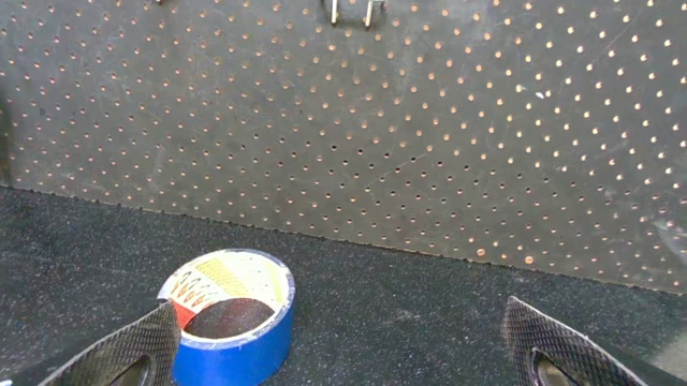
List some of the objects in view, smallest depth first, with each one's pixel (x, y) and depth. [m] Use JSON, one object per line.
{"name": "blue tape roll", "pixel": [250, 359], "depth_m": 0.221}
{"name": "black metal pegboard", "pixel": [544, 135], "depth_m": 0.315}

